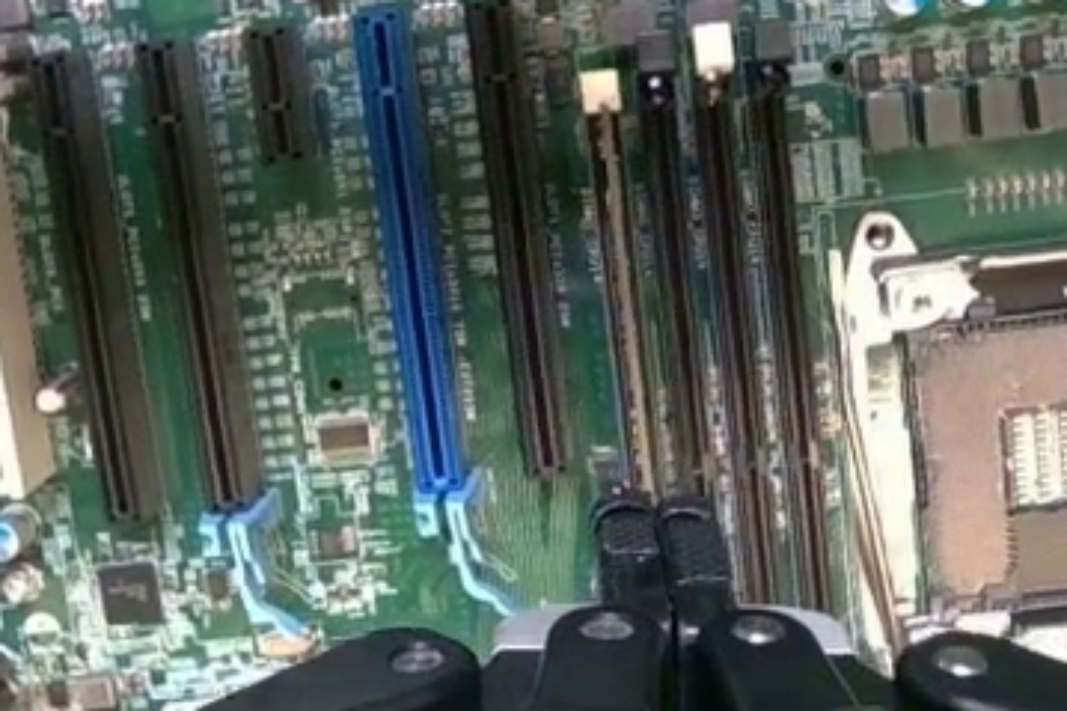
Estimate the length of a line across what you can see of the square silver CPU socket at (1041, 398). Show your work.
True size ≈ 7.5 cm
Edges: (1031, 255), (1060, 637)
Size in pixels = √((1060 - 1031)² + (637 - 255)²) = 383 px
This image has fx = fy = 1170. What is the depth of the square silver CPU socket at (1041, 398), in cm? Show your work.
Depth = focal length × true size / size in pixels = 1170 × 7.5 / 383 = 22.9 cm
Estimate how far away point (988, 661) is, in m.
0.104
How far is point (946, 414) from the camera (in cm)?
22.5
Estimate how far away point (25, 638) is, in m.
0.235
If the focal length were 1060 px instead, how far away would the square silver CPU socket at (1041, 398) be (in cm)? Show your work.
Depth = focal length × true size / size in pixels = 1060 × 7.5 / 383 = 20.8 cm
